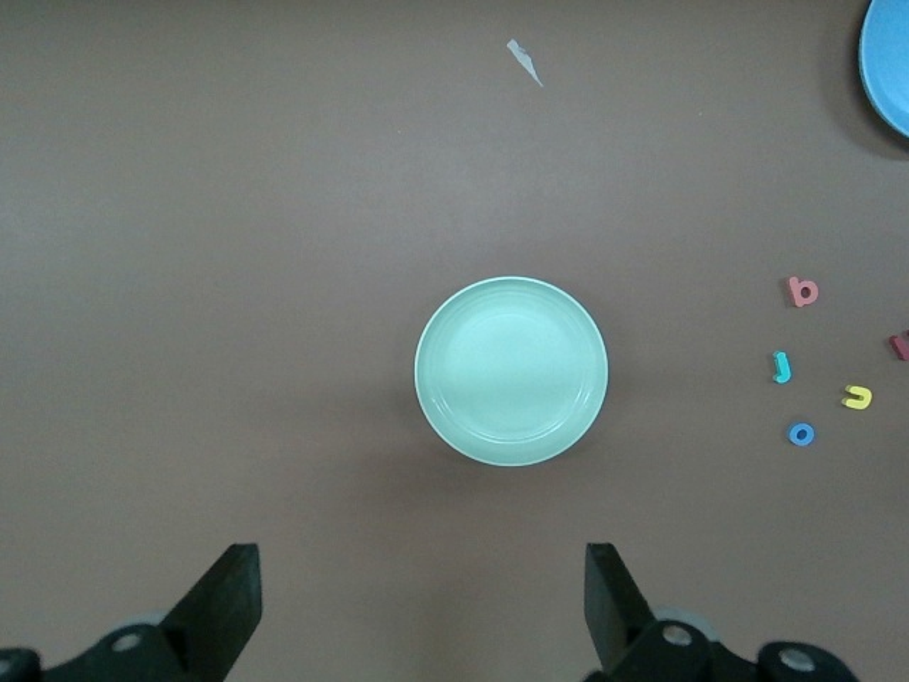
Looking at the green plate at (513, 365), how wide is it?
19.6 cm
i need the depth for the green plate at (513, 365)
58.3 cm
